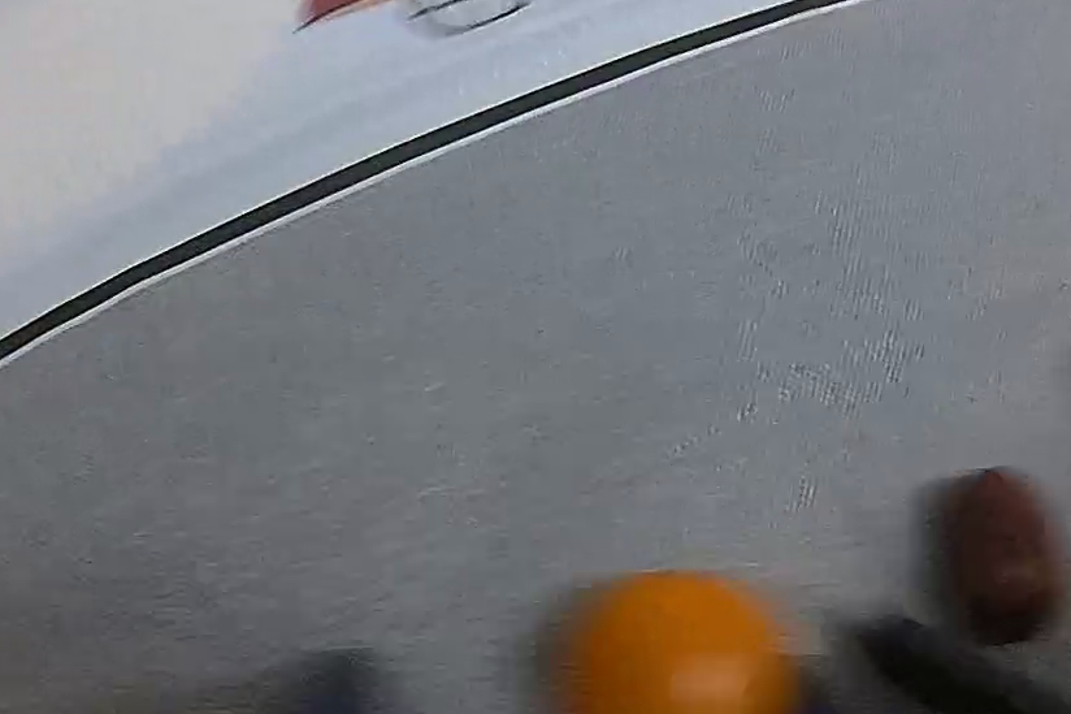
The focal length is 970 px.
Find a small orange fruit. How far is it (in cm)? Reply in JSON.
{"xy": [679, 696], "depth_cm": 13.5}
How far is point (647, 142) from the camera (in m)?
0.208
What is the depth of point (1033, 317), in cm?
18.8
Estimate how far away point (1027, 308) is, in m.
0.189
